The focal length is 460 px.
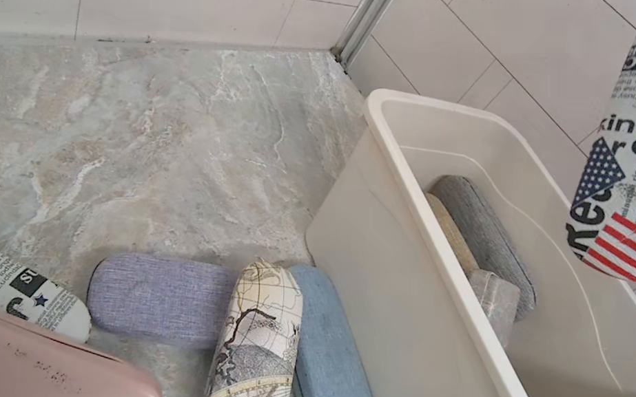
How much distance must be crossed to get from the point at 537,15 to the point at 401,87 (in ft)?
0.759

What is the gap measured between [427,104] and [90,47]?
1.230 ft

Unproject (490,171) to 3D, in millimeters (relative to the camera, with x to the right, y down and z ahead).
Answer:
(194, -29, 526)

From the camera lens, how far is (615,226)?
0.928 feet

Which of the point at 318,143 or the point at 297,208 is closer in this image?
the point at 297,208

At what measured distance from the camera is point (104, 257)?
1.257 ft

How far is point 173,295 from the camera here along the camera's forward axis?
1.205 feet

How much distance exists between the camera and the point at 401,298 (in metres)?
0.377

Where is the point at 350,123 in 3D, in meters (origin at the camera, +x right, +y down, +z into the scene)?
(0.047, -0.104, 0.679)

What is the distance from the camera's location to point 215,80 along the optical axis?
0.584 meters

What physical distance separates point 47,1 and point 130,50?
0.311ft

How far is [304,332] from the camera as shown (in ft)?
1.324

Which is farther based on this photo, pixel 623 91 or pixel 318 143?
pixel 318 143

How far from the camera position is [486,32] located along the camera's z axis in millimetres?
658

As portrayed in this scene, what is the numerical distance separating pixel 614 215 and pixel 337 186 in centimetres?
23.2

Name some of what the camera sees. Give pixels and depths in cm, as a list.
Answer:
- cream tub [387,289]: 39.1 cm
- map-print case [249,373]: 34.6 cm
- lavender case [161,304]: 36.1 cm
- light blue case [333,361]: 40.1 cm

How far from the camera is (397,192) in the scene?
1.235 feet

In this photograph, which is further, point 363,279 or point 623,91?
point 363,279
